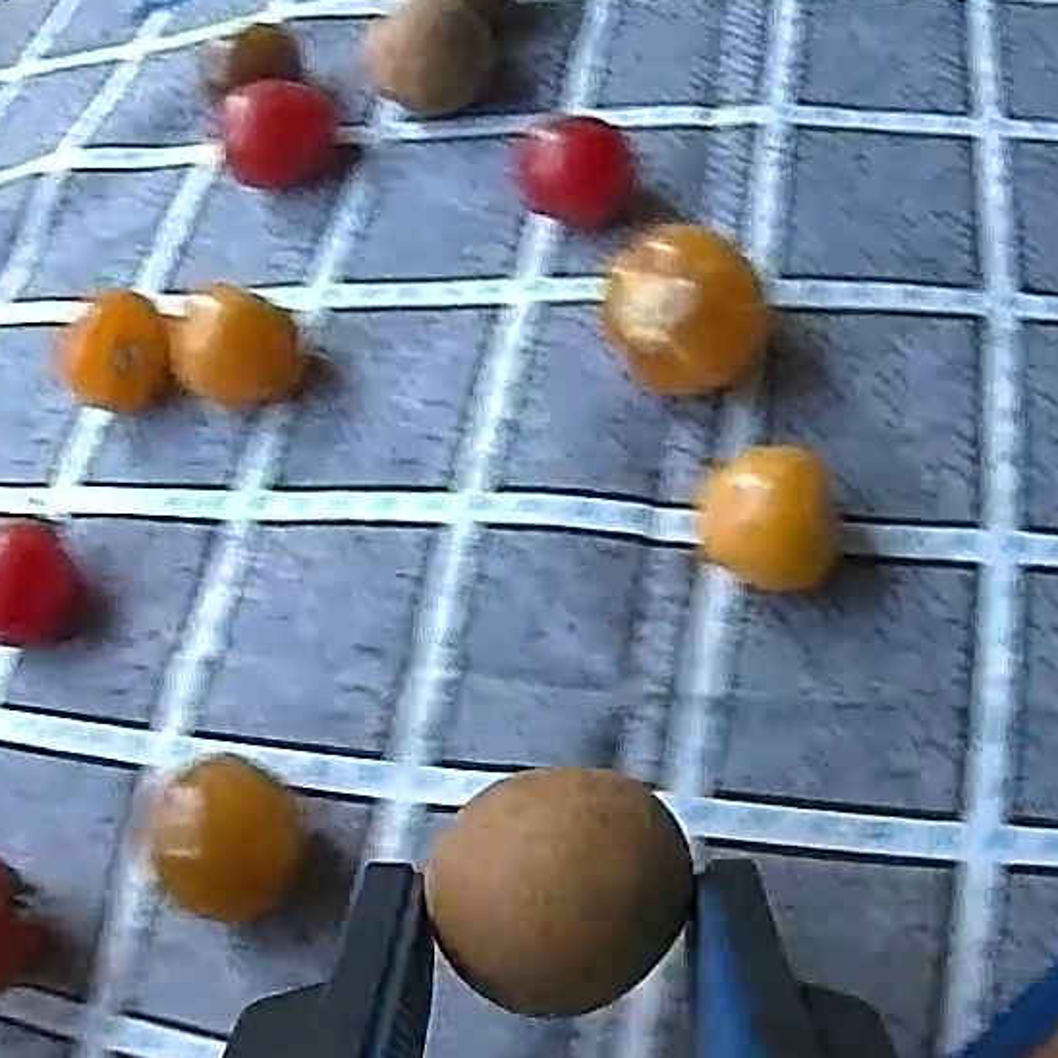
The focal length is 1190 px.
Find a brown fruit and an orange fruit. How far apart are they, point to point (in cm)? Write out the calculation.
Brown fruit: pixel (564, 873), depth: about 11.0 cm
Orange fruit: pixel (682, 307), depth: about 16.4 cm
Gap in the image plane: about 6.9 cm
Depth gap = 16.4 - 11.0 = 5.4 cm
Straight-line distance = sqrt(gap in the image plane^2 + depth gap^2) = sqrt(6.9^2 + 5.4^2) = 8.8 cm
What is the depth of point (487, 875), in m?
0.112
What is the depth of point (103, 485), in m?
0.199
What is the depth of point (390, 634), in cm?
17.3
